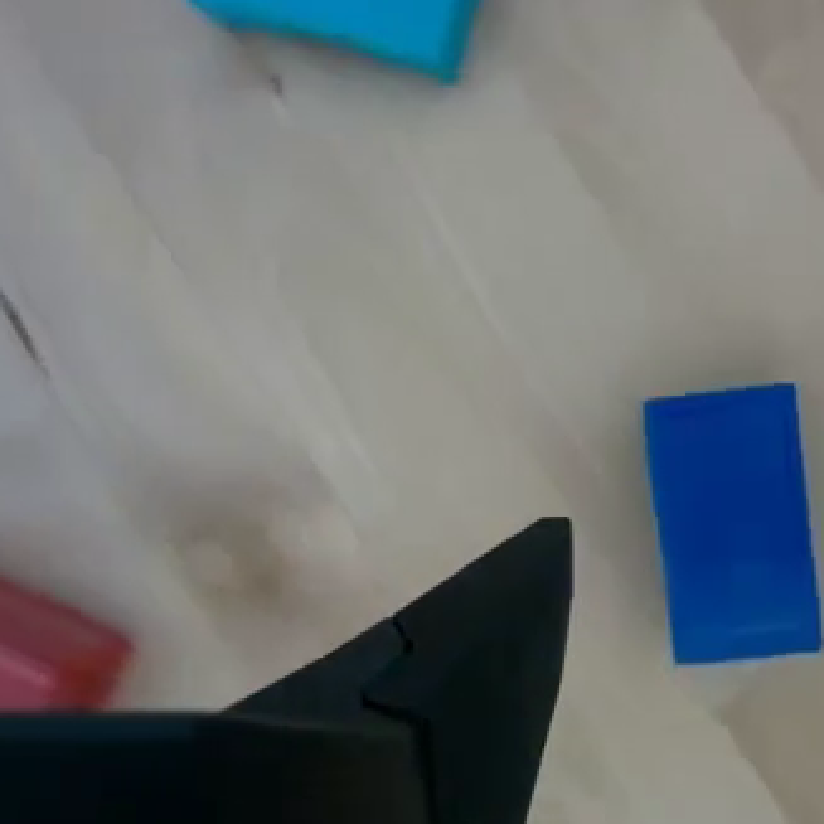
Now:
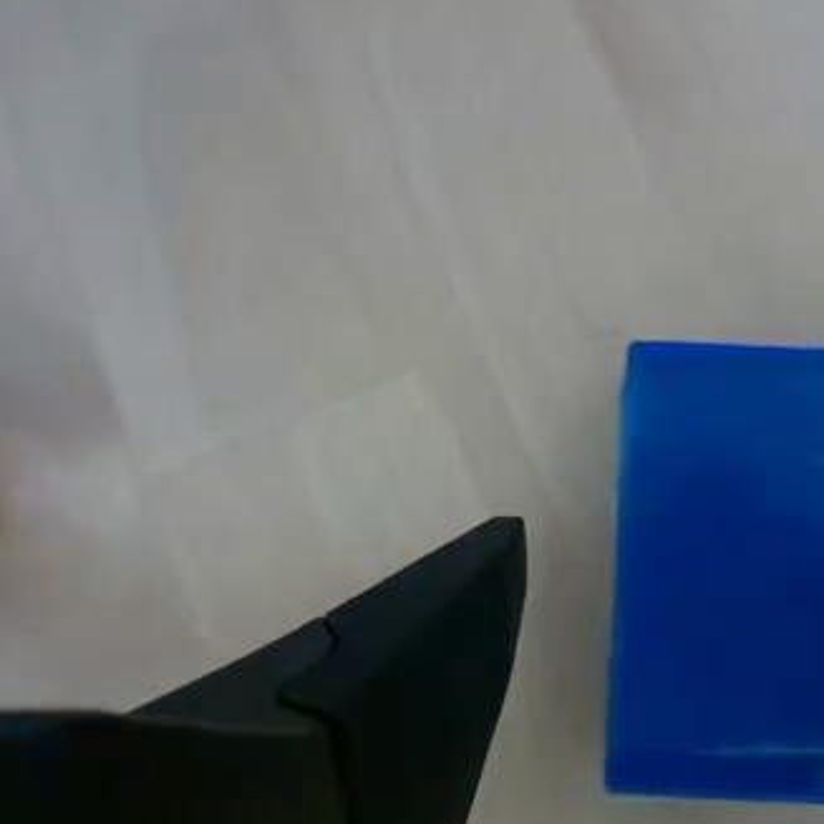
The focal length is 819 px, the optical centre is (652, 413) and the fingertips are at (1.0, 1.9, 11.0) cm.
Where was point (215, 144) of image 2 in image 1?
[342, 300]
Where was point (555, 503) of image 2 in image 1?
[614, 502]
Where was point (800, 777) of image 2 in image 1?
[782, 642]
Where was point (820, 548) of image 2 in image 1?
[781, 517]
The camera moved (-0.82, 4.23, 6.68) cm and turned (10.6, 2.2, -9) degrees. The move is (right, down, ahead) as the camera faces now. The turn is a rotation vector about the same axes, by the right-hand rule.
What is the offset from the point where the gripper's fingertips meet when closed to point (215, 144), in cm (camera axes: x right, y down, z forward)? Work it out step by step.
In image 1: (342, 300)
Lens distortion: small
With the camera's turn undone = (342, 300) rotated by (-10.6, -2.2, 9) degrees = (320, 402)
Shift in y = 402 - 144 = 258 px
Pixels from centre = 402 - 413 = -11 px
Depth = (focal length × move down - pixels from centre × move ahead) / shift = (819 × 4.23 - (-11) × 6.68) / 258 = (3464.37 - (-73.48)) / 258 = 3537.85 / 258 = 13.7 cm
Right of the camera = (x - centre x) × depth / focal length = (215 - 652) × 13.7 / 819 = -7.3 cm
Down from the camera = (y - centre y) × depth / focal length = (144 - 413) × 13.7 / 819 = -4.5 cm
Offset = (right, down, depth) - fingertips = (-7.3, -4.5, 13.7) - (1.0, 1.9, 11.0) = (-8.3, -6.4, 2.7) cm
Between the fingers? no
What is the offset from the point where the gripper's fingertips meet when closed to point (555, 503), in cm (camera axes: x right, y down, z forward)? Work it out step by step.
In image 1: (614, 502)
Lens distortion: small
With the camera's turn undone = (614, 502) rotated by (-10.6, -2.2, 9) degrees = (554, 650)
Shift in y = 650 - 503 = 147 px
Pixels from centre = 650 - 413 = 237 px
Depth = (focal length × move down - pixels from centre × move ahead) / shift = (819 × 4.23 - 237 × 6.68) / 147 = (3464.37 - 1583.16) / 147 = 1881.21 / 147 = 12.8 cm
Right of the camera = (x - centre x) × depth / focal length = (555 - 652) × 12.8 / 819 = -1.5 cm
Down from the camera = (y - centre y) × depth / focal length = (503 - 413) × 12.8 / 819 = 1.4 cm
Offset = (right, down, depth) - fingertips = (-1.5, 1.4, 12.8) - (1.0, 1.9, 11.0) = (-2.5, -0.5, 1.8) cm
Between the fingers? no
